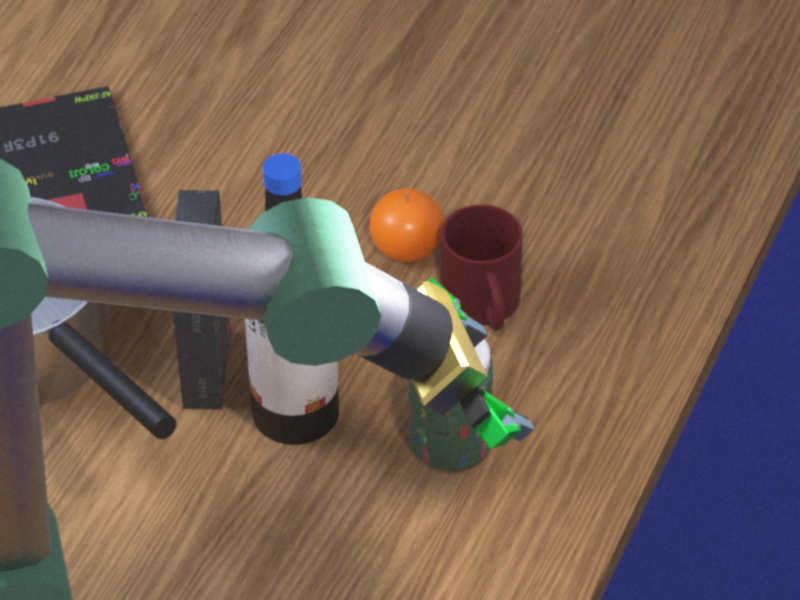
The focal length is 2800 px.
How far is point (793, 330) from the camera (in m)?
3.630
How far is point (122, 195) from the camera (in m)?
2.593
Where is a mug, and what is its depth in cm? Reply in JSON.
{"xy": [483, 262], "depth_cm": 244.1}
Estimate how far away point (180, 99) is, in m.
2.701
